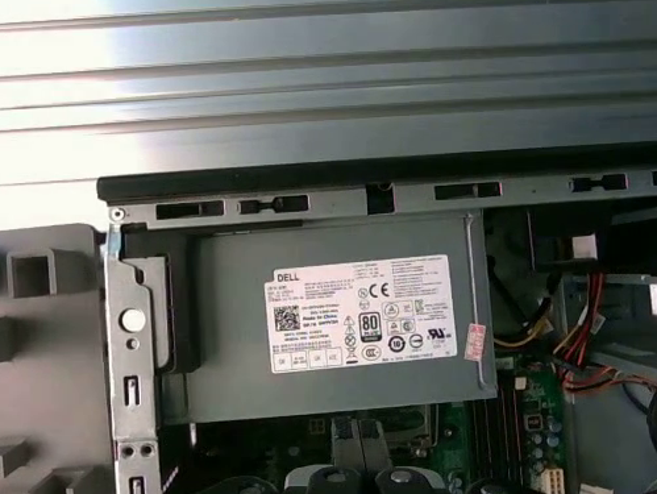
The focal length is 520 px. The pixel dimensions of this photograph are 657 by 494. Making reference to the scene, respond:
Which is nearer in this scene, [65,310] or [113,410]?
[113,410]

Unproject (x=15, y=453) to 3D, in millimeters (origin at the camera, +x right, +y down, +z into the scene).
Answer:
(-211, 139, 347)

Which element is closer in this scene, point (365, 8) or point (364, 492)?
point (364, 492)

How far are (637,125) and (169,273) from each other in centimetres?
36.2

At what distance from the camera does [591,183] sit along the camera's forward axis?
0.213 meters

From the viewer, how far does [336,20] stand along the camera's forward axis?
1.259ft

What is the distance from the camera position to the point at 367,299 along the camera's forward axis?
0.217m

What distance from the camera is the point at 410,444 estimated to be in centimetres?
34.9

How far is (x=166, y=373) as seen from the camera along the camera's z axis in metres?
0.203

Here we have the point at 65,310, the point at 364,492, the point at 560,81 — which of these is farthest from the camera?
the point at 560,81

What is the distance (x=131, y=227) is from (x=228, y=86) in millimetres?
205

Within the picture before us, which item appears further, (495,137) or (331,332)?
(495,137)

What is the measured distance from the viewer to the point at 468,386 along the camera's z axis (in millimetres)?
217

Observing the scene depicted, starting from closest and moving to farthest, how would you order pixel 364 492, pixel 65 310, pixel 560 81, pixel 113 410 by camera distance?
pixel 364 492 < pixel 113 410 < pixel 65 310 < pixel 560 81

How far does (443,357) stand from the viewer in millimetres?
217

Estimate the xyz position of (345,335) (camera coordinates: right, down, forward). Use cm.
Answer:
(0.7, 3.6, 21.6)

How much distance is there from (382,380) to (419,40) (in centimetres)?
27.3

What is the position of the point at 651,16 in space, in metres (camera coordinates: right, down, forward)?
(0.246, -0.176, 0.392)

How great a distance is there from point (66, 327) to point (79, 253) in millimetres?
53

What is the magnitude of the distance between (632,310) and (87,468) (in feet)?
1.300

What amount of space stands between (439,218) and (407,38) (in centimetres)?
21.9

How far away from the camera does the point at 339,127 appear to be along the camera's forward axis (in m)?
0.380

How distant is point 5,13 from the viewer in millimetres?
377
